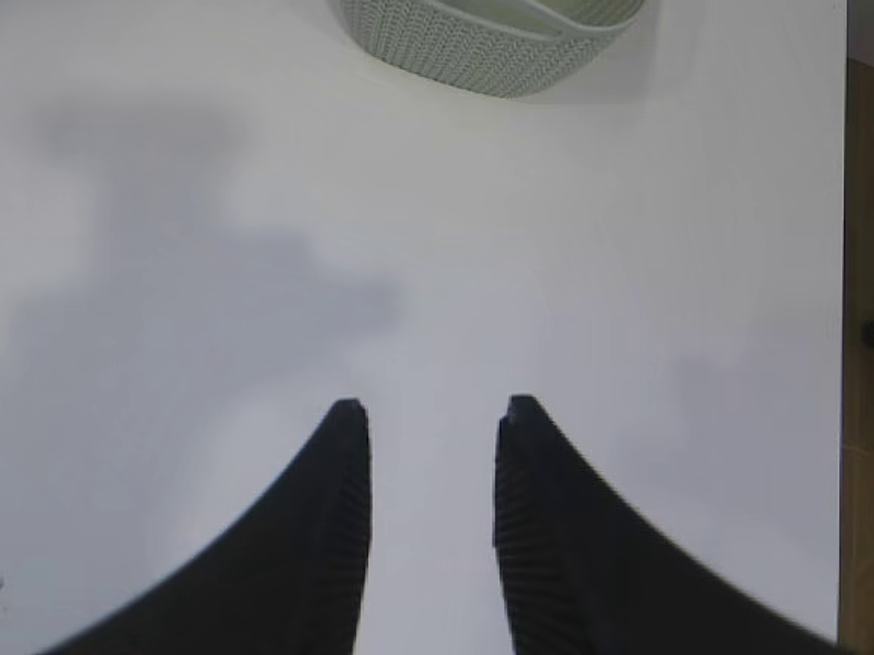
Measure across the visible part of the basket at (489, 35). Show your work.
Physical size ≈ 14.5 cm
Edge pixels: (343, 13), (636, 13)
Size in the image = 636 − 343 = 293 px
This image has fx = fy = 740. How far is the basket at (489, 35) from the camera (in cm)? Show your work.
Distance from the camera = focal length × physical size / size in the image = 740 × 14.5 / 293 = 36.6 cm
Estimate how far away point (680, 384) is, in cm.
39.3
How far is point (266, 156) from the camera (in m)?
0.368
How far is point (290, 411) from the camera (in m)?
0.336
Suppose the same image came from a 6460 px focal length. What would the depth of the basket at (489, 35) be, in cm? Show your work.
Distance from the camera = focal length × physical size / size in the image = 6460 × 14.5 / 293 = 319.7 cm
